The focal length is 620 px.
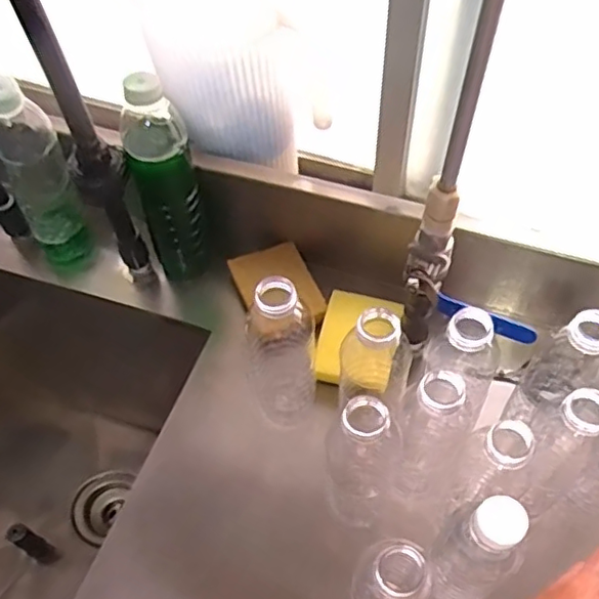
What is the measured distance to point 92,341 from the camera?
1.182m

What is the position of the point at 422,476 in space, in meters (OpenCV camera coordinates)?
(0.115, 0.166, 0.552)

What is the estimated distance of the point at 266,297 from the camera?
49.6 cm

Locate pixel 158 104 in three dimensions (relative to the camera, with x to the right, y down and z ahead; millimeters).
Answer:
(-122, -161, 592)

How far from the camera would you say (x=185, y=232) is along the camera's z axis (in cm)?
67.3

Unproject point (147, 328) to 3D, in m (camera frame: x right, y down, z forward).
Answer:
(-0.280, 0.062, 1.174)

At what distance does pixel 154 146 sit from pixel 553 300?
0.409 metres

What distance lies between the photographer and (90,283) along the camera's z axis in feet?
2.476

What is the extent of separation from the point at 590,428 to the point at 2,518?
88.4 centimetres

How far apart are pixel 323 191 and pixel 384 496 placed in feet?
1.130

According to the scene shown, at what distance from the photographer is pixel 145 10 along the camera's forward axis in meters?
0.623

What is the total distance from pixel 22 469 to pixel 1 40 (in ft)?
2.090

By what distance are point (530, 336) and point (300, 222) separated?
34.2 cm

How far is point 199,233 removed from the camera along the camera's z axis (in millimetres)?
681

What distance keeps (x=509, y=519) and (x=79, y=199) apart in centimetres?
54.0

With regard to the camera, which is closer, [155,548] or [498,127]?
[155,548]

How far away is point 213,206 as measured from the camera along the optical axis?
0.700 meters

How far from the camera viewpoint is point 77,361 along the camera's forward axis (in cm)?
119.0

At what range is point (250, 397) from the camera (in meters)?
0.615
